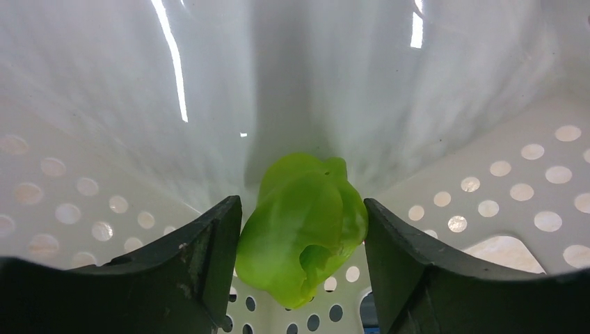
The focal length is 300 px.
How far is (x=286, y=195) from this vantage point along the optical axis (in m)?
0.119

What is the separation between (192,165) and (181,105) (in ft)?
0.114

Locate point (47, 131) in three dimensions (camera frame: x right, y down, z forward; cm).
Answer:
(-11.4, -1.6, 13.4)

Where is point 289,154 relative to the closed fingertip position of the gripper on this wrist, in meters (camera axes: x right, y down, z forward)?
(-0.005, -0.026, 0.006)

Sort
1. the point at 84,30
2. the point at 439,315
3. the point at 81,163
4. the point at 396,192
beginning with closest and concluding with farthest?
the point at 439,315 < the point at 84,30 < the point at 81,163 < the point at 396,192

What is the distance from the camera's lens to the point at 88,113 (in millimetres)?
135

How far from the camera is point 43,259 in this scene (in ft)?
0.368

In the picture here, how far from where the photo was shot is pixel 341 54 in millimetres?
125

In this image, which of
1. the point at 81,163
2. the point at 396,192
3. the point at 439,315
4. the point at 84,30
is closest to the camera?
the point at 439,315

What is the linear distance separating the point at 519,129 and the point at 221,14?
5.65 inches

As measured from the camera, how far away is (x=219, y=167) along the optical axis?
0.521 feet

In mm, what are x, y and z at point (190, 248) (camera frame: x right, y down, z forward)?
(-31, 23, 85)

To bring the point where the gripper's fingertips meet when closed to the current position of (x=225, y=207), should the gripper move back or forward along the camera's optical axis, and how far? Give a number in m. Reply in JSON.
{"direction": "back", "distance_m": 0.024}

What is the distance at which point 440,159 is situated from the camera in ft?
0.527

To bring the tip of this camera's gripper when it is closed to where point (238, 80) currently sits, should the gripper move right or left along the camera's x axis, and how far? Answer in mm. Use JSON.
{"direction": "left", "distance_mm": 27}

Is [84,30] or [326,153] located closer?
[84,30]

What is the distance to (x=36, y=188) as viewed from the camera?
123 millimetres

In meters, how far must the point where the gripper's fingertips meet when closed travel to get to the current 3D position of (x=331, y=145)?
0.035

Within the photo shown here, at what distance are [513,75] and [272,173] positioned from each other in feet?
0.397

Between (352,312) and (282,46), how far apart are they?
0.414 ft

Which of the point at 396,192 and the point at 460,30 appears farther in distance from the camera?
the point at 396,192

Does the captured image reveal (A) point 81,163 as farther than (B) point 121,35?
Yes

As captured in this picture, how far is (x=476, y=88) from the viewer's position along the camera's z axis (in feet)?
0.455

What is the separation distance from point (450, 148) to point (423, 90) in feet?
0.129

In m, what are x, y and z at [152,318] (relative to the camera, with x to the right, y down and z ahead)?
(-0.031, 0.032, 0.063)

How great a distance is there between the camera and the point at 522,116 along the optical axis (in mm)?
146
